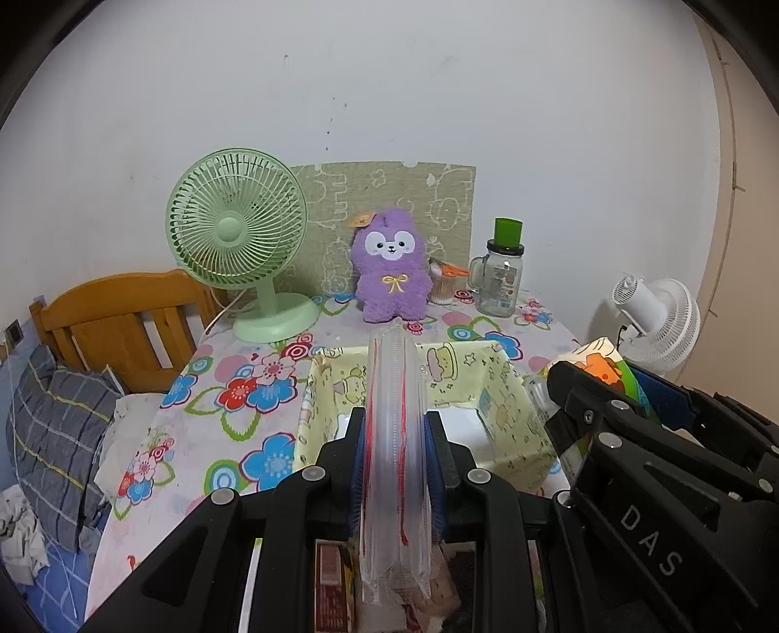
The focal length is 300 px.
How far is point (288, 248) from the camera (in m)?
0.407
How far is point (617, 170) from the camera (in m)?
0.526
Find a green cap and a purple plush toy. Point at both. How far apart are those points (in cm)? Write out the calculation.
Green cap: pixel (507, 229), depth ≈ 48.0 cm
Purple plush toy: pixel (388, 251), depth ≈ 51.8 cm
Gap across the image ≈ 21.5 cm
Depth gap = 51.8 − 48.0 = 3.8 cm
Distance = √(gap across the image² + depth gap²) = √(21.5² + 3.8²) = 21.8 cm
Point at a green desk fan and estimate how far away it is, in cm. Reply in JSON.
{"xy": [236, 210], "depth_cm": 33.2}
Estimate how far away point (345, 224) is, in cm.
57.9
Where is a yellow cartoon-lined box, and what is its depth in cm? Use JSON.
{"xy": [469, 374], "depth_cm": 32.1}
